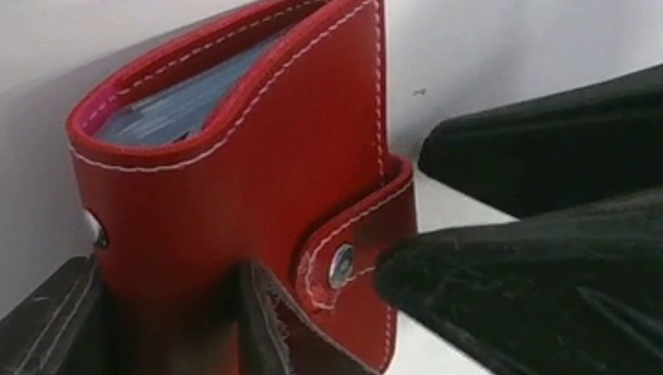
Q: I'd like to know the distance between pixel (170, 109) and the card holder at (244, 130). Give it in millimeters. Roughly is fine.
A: 16 millimetres
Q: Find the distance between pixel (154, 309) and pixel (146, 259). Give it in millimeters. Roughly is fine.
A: 10 millimetres
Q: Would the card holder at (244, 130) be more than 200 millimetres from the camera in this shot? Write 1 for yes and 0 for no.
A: 0
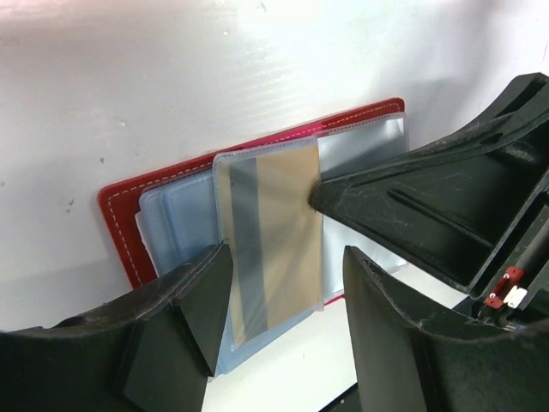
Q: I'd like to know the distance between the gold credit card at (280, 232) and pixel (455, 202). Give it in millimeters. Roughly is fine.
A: 80 millimetres
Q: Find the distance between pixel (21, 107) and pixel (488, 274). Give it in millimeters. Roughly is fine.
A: 180 millimetres
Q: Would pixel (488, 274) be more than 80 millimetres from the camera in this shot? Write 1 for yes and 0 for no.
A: 1
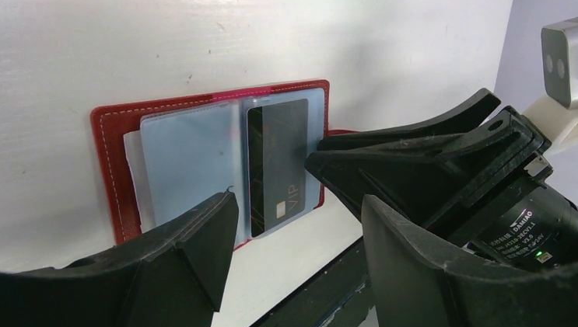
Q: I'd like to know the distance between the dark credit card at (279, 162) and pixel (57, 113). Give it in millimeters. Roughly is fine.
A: 124 millimetres
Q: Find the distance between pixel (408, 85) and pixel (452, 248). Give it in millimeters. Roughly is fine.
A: 308 millimetres
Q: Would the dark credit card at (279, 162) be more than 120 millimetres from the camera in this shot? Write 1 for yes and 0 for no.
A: 1
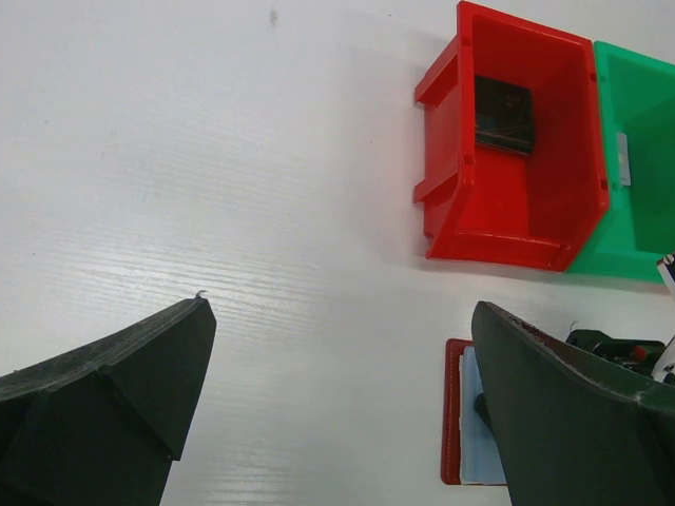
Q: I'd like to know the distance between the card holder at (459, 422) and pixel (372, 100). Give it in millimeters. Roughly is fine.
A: 261 millimetres
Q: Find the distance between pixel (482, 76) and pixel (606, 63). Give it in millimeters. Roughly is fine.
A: 95 millimetres
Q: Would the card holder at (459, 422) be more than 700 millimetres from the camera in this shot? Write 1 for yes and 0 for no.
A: 0
